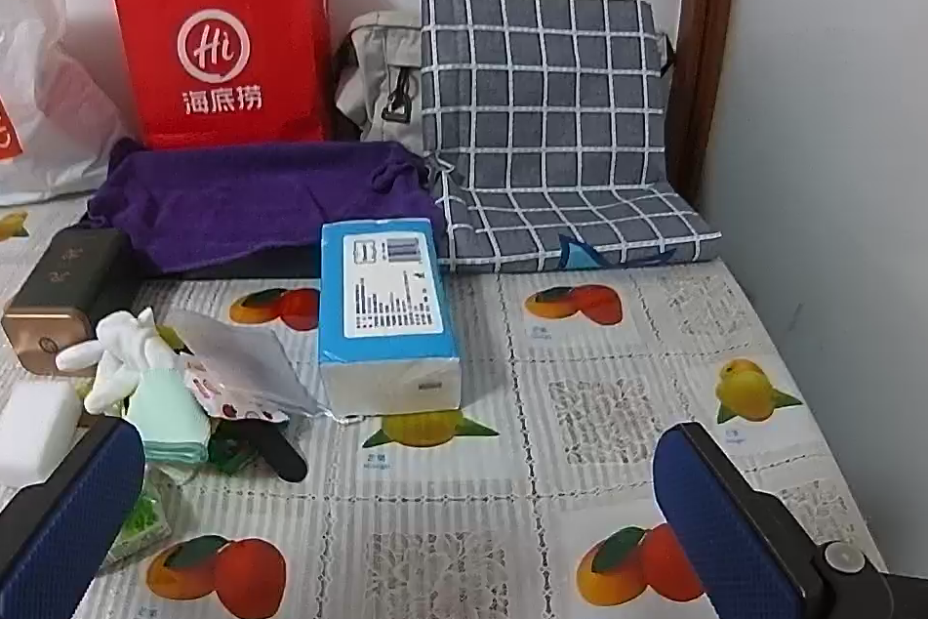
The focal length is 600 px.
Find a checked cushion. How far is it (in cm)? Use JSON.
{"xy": [544, 115], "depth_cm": 61.2}
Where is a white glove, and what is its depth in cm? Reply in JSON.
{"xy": [120, 350], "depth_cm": 37.0}
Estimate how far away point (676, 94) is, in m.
0.760
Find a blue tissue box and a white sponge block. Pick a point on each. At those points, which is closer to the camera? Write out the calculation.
Blue tissue box: pixel (385, 310), depth ≈ 40.4 cm
White sponge block: pixel (32, 430), depth ≈ 34.1 cm
Depths: 34.1 < 40.4
Closer: white sponge block
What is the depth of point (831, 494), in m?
0.311
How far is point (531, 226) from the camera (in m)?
0.552
